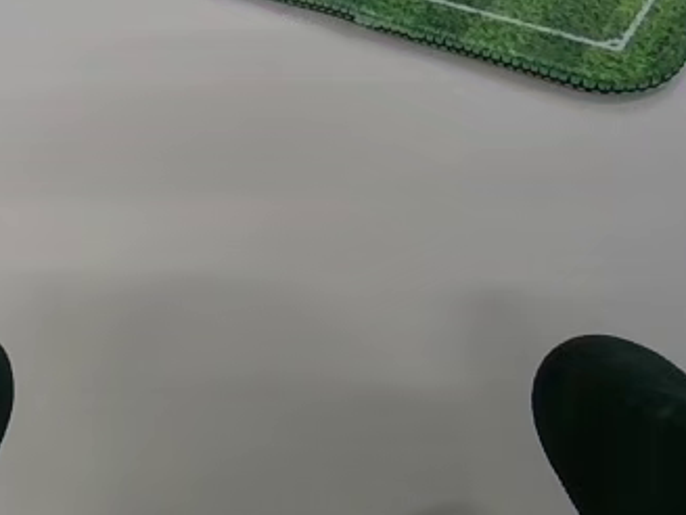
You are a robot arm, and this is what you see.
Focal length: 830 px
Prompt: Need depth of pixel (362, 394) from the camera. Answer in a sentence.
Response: The distance between the lens and pixel (362, 394) is 0.131 m.

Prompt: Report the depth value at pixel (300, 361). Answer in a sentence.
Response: Pixel (300, 361) lies at roughly 0.136 m from the camera.

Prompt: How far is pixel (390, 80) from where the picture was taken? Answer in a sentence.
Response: Seen from the camera, pixel (390, 80) lies at a depth of 0.193 m.

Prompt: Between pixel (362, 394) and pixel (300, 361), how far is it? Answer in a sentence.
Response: Going straight from pixel (300, 361) to pixel (362, 394) covers 0.012 m.

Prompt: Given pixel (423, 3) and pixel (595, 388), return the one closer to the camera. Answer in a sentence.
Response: Of pixel (423, 3) and pixel (595, 388), nearest the camera position is pixel (595, 388).

